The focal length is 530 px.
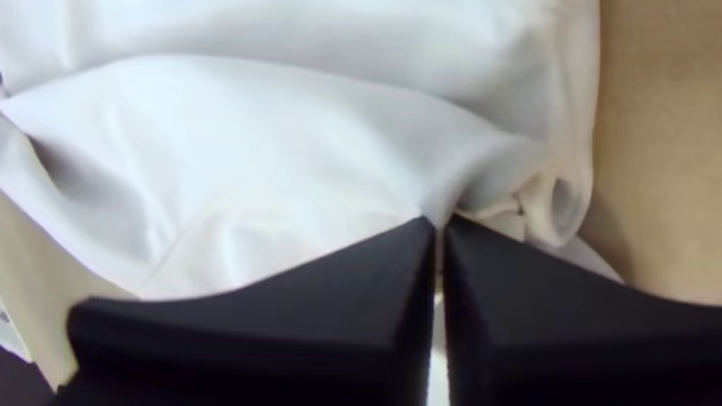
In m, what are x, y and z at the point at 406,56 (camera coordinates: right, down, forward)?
(0.012, -0.038, 0.135)

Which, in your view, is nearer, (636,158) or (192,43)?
(636,158)

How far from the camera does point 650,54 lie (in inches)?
4.41

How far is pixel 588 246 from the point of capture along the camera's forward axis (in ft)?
0.468

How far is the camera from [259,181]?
17.5cm

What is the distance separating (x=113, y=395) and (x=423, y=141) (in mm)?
102

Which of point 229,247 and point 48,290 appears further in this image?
point 48,290

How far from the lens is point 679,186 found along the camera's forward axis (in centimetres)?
12.2

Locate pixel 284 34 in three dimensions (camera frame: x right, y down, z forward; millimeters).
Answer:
(-24, -51, 157)

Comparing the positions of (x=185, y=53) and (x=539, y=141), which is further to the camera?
(x=185, y=53)

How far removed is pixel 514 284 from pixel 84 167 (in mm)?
243

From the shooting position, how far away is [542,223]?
137 mm

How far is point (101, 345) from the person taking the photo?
0.043m

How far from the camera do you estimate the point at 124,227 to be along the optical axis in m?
0.244

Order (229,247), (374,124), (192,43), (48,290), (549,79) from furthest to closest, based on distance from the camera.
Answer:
(48,290)
(229,247)
(192,43)
(374,124)
(549,79)

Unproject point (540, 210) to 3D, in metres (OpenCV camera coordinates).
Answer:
(0.047, 0.003, 0.134)

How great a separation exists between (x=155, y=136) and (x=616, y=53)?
170 millimetres

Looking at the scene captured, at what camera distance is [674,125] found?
0.116 metres

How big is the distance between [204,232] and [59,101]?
0.123 meters

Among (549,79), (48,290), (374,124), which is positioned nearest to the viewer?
(549,79)

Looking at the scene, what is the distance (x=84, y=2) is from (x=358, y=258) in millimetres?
211

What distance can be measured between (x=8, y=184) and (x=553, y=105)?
329mm

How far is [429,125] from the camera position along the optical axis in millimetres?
132
